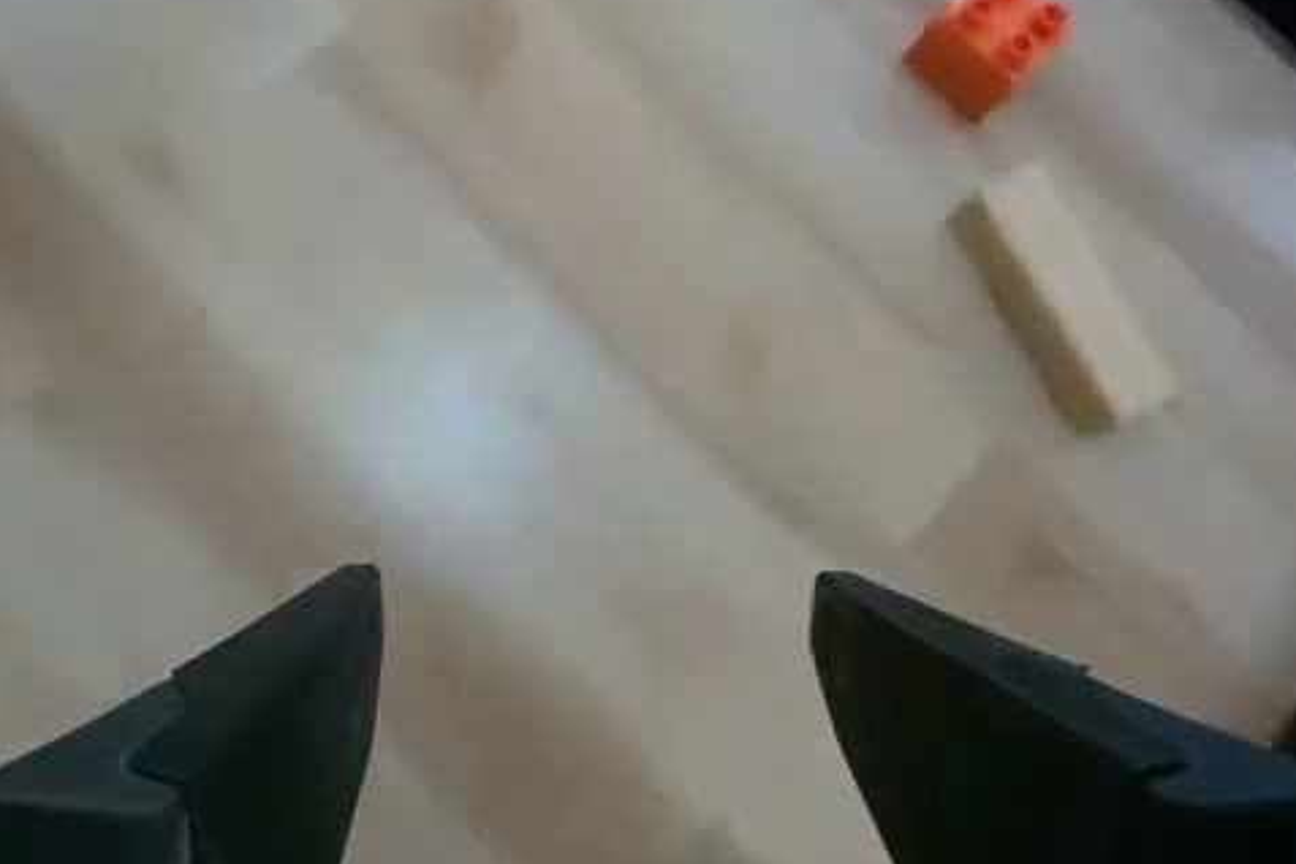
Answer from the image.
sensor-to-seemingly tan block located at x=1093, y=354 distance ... 244 mm.
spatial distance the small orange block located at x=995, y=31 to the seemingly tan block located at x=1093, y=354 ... 101 mm.
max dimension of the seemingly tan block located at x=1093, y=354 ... 77 mm.
